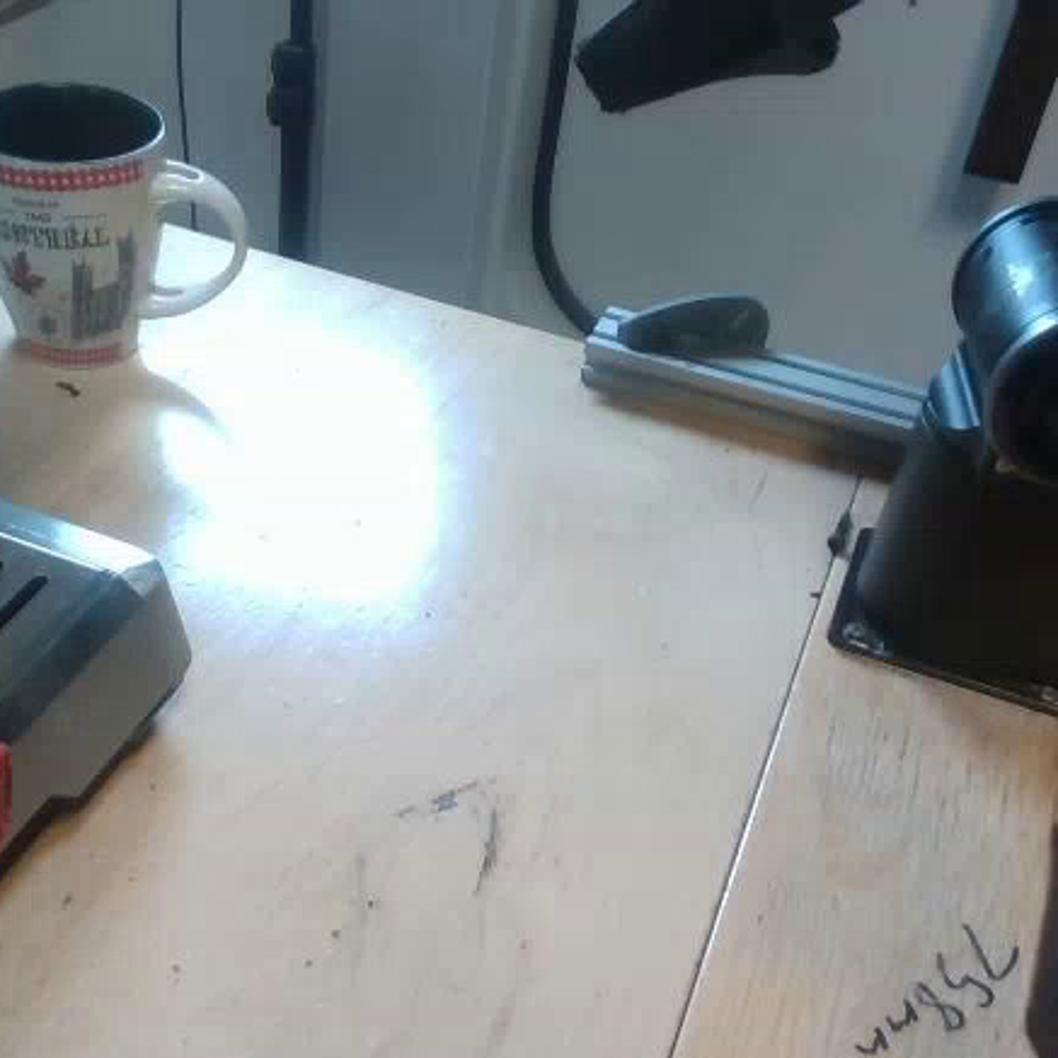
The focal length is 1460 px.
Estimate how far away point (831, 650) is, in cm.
54.6
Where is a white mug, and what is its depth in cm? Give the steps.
Position in the image: (73, 180)
Endpoints: (60, 86), (144, 315)
Size in the image = sqrt((144 - 60)^2 + (315 - 86)^2) = 244 px
True size: about 10.0 cm
Distance = focal length * true size / size in the image = 1460 * 10.0 / 244 = 59.8 cm
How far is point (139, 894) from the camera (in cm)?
42.8
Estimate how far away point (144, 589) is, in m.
0.46
